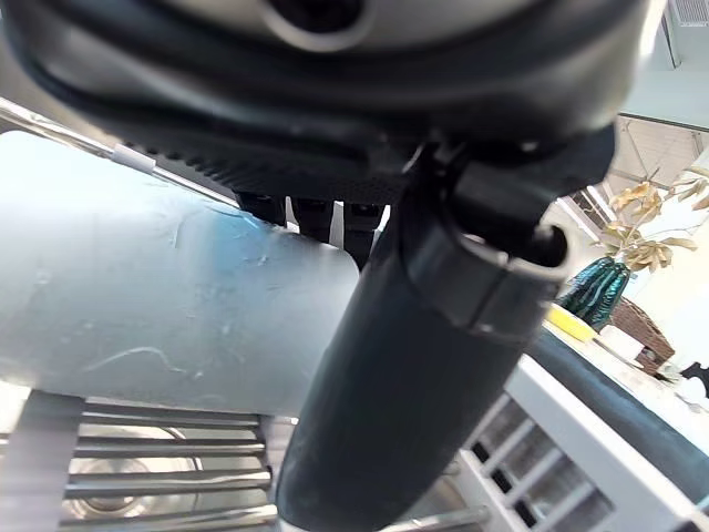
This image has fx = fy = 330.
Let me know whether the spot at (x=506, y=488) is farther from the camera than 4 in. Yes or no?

yes

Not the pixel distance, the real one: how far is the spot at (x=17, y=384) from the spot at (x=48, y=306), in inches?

Taking depth into account, the spot at (x=17, y=384) and the spot at (x=48, y=306) are 1.4 in apart.

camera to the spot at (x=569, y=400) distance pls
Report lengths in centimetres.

The depth of the spot at (x=569, y=400) is 19.6 cm.

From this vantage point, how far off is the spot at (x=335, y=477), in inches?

The distance from the camera to the spot at (x=335, y=477) is 3.1 in.

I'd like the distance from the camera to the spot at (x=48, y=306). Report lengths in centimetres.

The depth of the spot at (x=48, y=306) is 8.1 cm.

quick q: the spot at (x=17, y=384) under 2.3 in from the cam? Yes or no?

no

